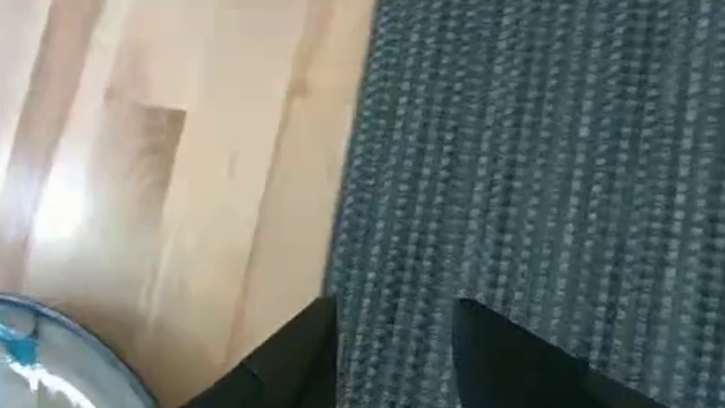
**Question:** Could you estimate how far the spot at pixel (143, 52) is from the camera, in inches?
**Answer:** 10.2

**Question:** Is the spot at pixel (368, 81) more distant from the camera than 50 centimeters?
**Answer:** Nope

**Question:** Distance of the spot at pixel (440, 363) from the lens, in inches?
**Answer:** 8.1

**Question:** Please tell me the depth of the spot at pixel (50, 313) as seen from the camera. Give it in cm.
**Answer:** 21.4

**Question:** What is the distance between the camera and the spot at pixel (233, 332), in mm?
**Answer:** 225

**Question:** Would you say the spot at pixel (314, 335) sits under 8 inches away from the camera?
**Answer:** Yep

